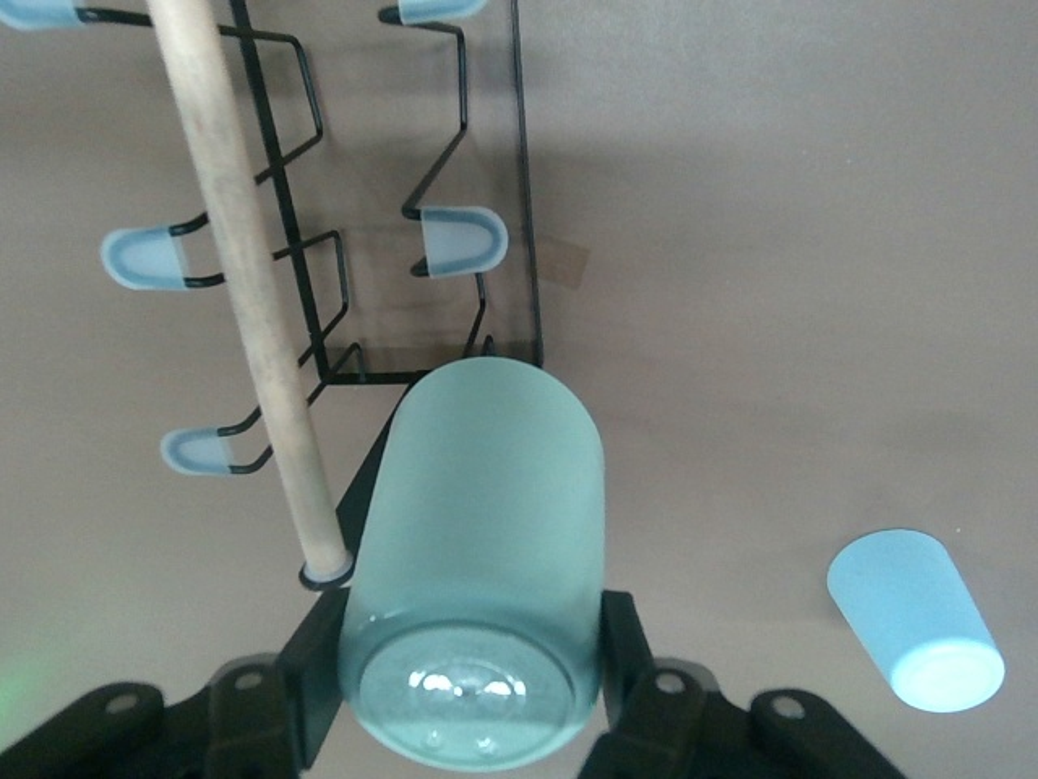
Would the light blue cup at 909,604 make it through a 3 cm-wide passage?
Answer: No.
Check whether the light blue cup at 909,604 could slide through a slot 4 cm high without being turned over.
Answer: No.
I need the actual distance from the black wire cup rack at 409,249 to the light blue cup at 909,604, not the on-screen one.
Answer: 34.6 cm.
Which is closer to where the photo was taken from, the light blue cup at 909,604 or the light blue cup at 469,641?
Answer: The light blue cup at 469,641.
